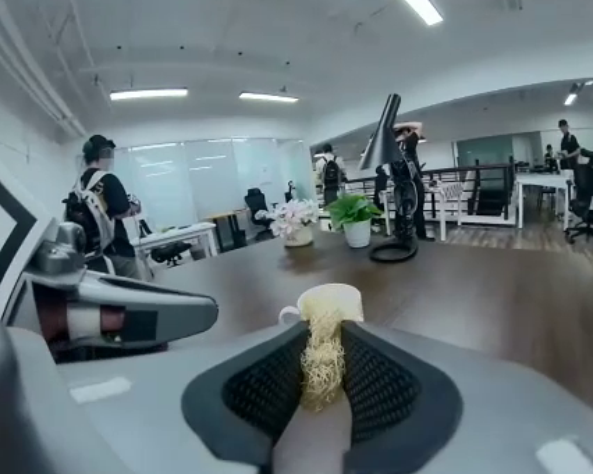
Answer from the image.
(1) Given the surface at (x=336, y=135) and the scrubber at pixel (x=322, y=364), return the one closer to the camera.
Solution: I'd say the scrubber at pixel (x=322, y=364).
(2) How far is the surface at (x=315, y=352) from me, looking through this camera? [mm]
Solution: It's about 102 mm away.
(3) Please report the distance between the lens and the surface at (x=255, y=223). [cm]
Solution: Close to 460.0 cm.
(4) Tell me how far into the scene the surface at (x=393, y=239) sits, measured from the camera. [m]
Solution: I'd estimate 0.682 m.
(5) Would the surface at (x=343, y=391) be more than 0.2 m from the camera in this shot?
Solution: Nope
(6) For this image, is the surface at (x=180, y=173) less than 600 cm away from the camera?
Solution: Yep
